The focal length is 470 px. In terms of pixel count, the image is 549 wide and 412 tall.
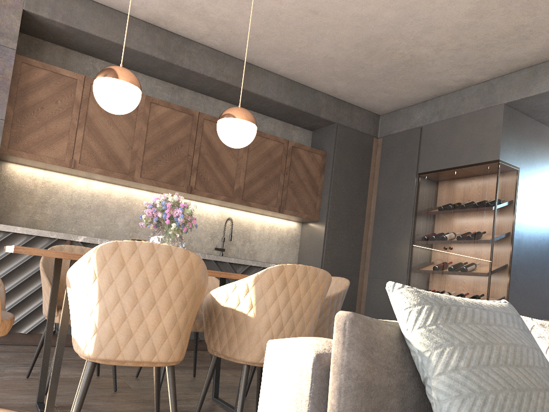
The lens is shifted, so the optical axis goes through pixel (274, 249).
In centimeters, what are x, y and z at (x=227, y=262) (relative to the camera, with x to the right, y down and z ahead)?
(-48, 13, 482)

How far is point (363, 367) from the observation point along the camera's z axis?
3.74 feet

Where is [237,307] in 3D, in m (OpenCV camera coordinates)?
(-0.16, 0.25, 2.02)

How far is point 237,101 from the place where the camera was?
17.8 feet

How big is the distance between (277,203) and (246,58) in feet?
5.18

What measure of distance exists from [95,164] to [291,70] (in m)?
2.30

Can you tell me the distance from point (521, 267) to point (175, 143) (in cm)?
374

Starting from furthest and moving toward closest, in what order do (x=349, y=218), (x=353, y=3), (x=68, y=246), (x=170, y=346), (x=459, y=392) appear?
(x=349, y=218) > (x=353, y=3) > (x=68, y=246) > (x=170, y=346) > (x=459, y=392)

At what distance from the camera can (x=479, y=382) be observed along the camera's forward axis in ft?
3.58

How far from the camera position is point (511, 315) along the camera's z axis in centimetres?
138

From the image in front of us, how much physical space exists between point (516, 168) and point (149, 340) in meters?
4.34

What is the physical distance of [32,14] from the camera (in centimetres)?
401

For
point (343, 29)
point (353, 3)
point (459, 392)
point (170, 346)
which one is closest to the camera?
point (459, 392)

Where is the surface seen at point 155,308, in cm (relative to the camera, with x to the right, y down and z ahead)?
(-43, 21, 172)

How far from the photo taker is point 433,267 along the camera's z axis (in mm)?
5094

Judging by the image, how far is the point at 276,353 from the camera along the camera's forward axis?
136 cm

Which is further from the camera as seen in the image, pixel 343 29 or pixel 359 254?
pixel 359 254

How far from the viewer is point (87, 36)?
4.29 m

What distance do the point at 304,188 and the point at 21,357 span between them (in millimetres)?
3473

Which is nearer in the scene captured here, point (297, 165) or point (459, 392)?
point (459, 392)

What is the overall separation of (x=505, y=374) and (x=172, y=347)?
1133 millimetres

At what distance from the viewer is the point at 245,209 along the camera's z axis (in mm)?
5475

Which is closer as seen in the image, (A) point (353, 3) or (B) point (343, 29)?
(A) point (353, 3)
